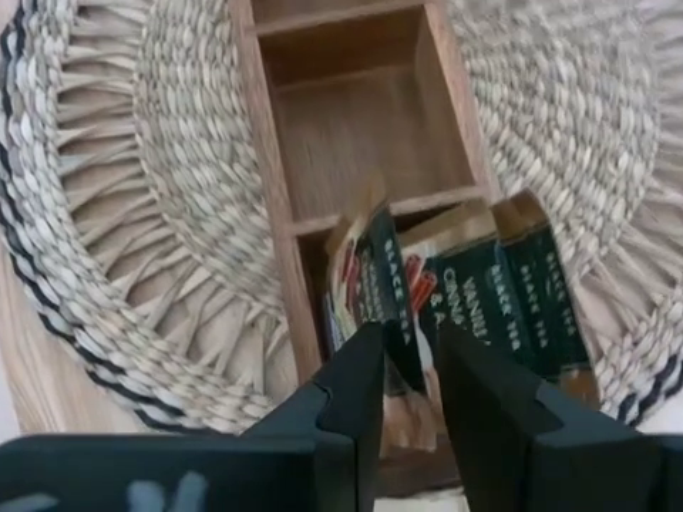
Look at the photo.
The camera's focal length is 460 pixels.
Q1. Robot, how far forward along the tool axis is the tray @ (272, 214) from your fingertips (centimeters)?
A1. about 5.4 centimetres

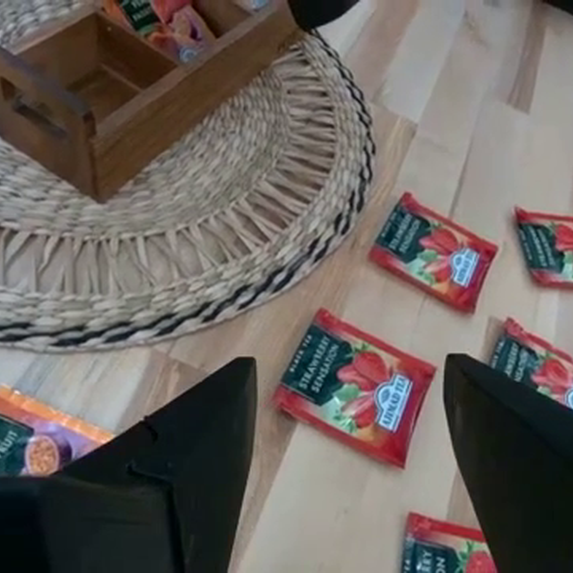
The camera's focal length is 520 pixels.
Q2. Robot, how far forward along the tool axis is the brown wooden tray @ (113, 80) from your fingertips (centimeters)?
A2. about 26.5 centimetres

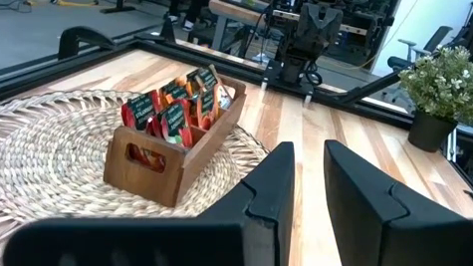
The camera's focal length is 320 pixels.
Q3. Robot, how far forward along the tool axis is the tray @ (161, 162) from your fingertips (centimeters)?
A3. about 17.8 centimetres

